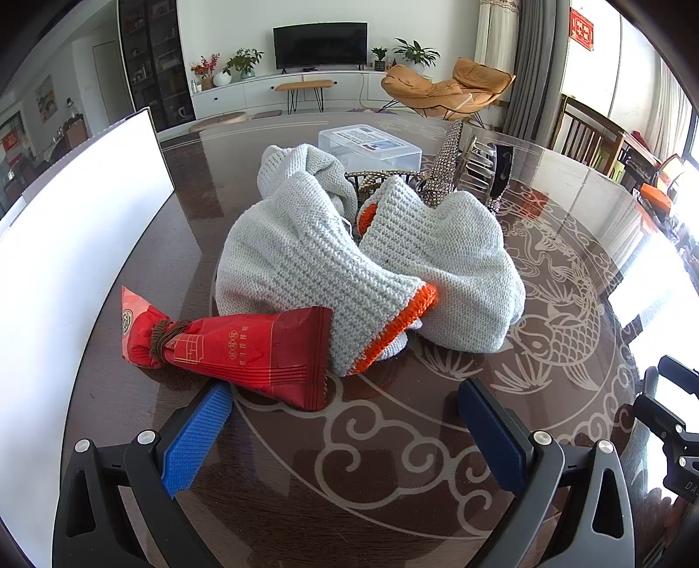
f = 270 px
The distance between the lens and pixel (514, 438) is 2.5 inches.
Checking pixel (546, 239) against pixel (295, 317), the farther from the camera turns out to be pixel (546, 239).
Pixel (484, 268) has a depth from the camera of 4.1 inches.
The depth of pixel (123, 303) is 3.9 inches.
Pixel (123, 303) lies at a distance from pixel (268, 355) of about 3.3 inches.
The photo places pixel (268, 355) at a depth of 3.6 inches.
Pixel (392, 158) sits 7.2 inches from the camera.
